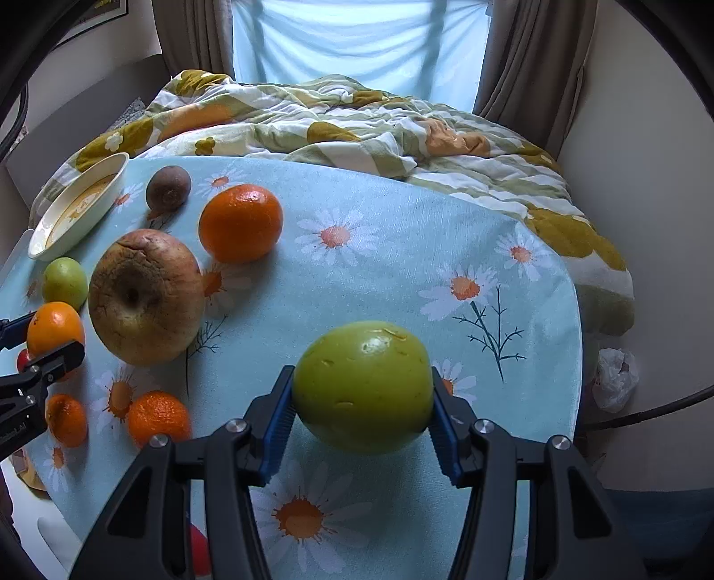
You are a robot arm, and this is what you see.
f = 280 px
pixel (377, 400) distance from viewpoint ... 82 millimeters
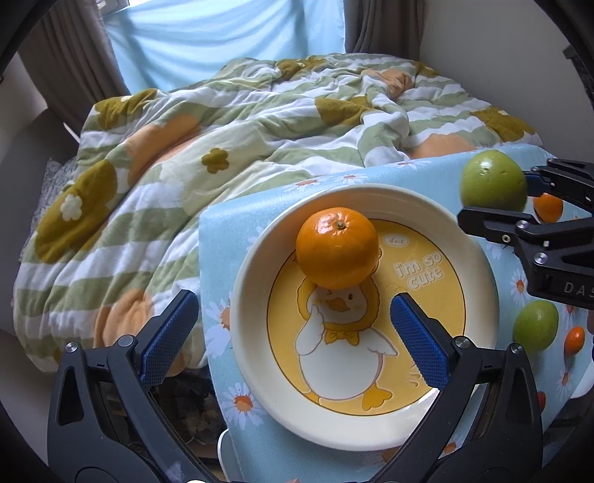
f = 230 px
pixel (323, 342) distance from viewpoint ... 148 millimeters
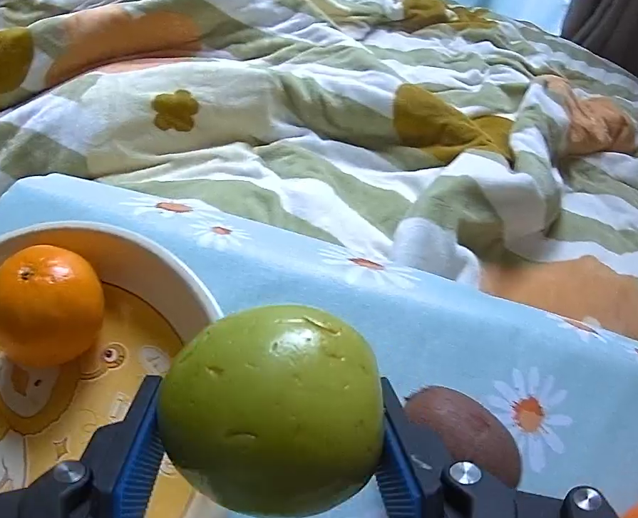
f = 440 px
pixel (274, 291) distance from viewpoint ... 225 millimeters
